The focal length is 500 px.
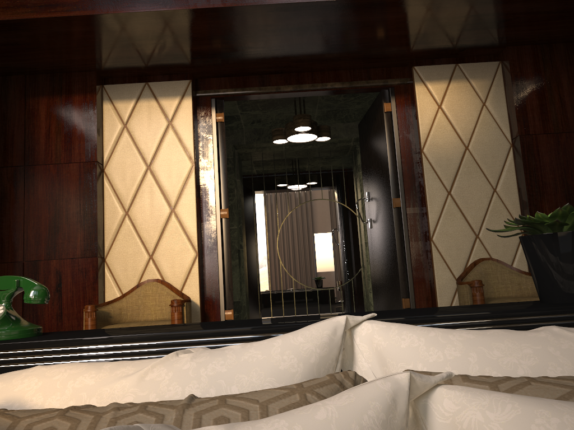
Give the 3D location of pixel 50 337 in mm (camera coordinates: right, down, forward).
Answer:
(-468, 242, 984)

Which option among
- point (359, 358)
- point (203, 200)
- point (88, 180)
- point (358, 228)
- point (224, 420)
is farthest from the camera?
point (358, 228)

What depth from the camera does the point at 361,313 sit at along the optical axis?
1111 millimetres

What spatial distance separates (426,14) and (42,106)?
244cm

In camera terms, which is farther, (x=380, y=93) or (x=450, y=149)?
(x=380, y=93)

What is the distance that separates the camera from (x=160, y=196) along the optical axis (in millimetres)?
3223

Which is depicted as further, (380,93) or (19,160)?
(380,93)

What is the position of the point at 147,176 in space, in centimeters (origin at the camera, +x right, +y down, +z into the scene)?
(-91, -25, 324)

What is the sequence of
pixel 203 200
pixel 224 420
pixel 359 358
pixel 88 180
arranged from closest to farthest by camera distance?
pixel 224 420 < pixel 359 358 < pixel 88 180 < pixel 203 200

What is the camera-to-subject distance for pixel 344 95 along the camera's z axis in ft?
13.8

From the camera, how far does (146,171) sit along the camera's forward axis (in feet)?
10.7

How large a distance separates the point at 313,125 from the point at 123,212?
172cm

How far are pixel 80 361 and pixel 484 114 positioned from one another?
3.07 metres

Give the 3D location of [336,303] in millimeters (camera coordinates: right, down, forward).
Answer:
(501, 897, 5017)

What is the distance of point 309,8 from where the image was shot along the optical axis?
2675mm

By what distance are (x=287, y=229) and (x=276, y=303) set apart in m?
0.76

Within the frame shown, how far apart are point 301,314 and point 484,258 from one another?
2325 mm

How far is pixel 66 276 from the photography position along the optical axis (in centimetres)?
306

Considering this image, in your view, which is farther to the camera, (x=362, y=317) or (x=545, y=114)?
(x=545, y=114)

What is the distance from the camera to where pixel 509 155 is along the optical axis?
3268mm

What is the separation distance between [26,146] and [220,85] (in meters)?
1.33

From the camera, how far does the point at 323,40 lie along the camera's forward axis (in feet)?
9.96

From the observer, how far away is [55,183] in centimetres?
314
